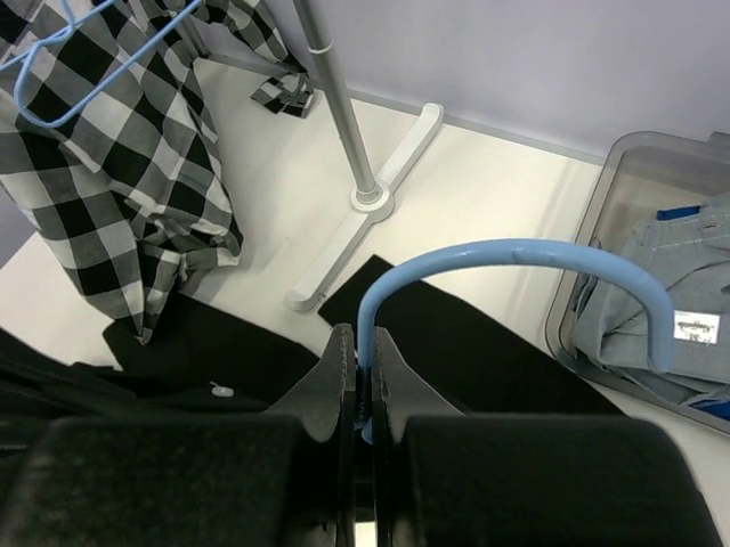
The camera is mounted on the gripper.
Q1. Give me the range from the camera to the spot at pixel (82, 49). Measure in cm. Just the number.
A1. 46

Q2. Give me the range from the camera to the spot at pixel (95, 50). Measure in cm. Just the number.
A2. 47

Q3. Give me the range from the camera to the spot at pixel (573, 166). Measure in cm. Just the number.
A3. 61

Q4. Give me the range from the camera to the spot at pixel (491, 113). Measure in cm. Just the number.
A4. 65

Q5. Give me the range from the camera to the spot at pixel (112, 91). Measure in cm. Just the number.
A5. 48

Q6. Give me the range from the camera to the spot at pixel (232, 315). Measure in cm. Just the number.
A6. 58

